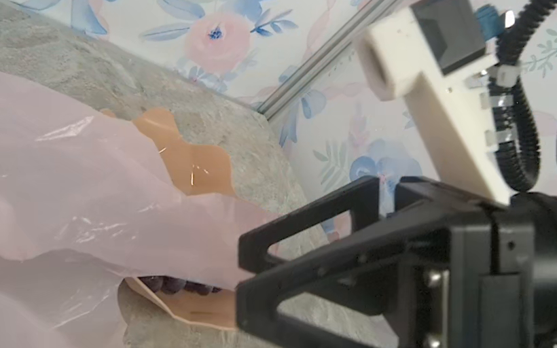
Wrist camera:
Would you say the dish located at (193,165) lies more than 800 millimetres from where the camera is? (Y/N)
N
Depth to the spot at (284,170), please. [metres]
0.911 metres
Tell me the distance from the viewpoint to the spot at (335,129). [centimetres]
96.2 centimetres
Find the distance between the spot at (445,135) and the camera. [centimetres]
18.8 centimetres
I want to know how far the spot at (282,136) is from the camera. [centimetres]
103.8 centimetres
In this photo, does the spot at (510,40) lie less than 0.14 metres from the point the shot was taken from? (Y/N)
N
